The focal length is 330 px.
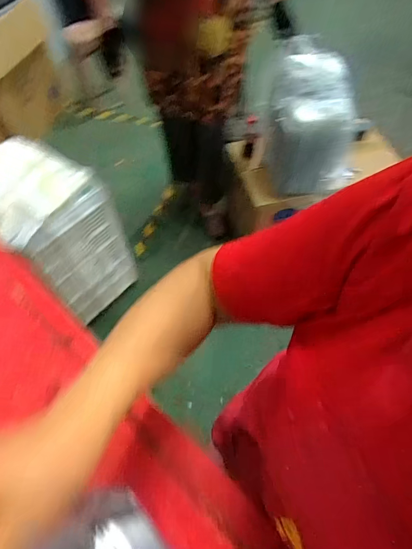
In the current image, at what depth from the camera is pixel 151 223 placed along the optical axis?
6.460 ft

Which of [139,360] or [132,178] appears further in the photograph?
[132,178]

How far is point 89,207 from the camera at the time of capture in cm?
124.7

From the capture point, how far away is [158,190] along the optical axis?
2.60 meters

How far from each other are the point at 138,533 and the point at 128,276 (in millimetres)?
1416

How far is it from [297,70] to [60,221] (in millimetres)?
935

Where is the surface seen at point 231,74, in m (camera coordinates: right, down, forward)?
(0.093, -0.727, 1.202)

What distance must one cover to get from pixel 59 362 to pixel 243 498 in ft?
1.00

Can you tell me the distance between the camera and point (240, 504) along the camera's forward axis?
15.49 inches

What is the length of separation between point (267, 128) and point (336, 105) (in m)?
0.22

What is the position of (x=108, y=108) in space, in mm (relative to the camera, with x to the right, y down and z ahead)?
(-655, -1118, 2236)

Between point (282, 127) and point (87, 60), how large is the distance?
4.712 feet

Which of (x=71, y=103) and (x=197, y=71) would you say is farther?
(x=71, y=103)

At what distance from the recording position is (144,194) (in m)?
2.56

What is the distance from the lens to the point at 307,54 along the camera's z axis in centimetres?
105.7

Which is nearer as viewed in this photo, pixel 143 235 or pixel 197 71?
pixel 197 71

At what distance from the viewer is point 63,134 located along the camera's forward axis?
2.31 metres

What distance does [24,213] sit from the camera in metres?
1.11

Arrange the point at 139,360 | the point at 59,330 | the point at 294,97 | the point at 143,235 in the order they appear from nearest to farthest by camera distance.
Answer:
1. the point at 139,360
2. the point at 59,330
3. the point at 294,97
4. the point at 143,235

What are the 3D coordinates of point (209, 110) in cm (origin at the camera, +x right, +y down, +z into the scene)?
(1.6, -65.8, 133.3)

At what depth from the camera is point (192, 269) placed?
375 mm

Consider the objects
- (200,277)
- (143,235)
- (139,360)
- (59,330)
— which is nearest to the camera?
(139,360)

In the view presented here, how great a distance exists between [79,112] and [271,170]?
162.5 cm
